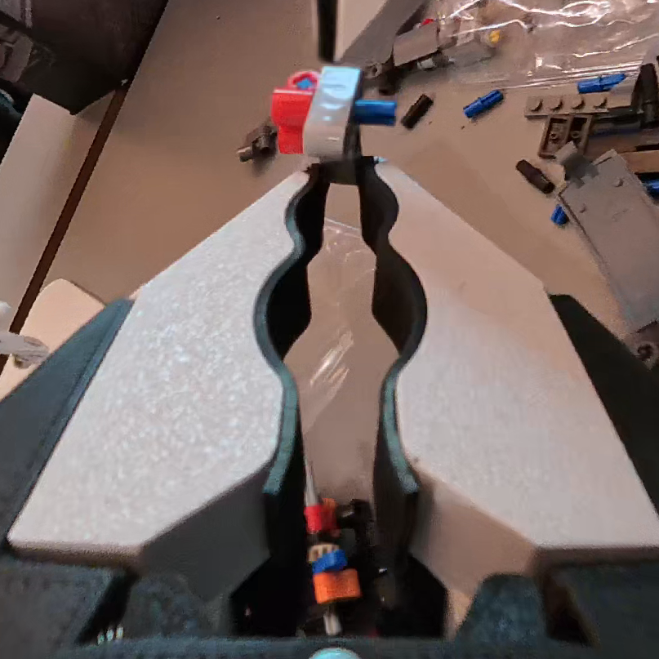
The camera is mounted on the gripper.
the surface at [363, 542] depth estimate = 9 inches
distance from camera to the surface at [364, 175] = 5 inches
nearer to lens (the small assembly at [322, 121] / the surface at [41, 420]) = The surface at [41, 420]
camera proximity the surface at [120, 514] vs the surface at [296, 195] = The surface at [120, 514]
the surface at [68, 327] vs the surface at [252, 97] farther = The surface at [68, 327]
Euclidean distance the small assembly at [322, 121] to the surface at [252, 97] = 10 inches
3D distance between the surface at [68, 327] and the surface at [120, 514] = 15 inches
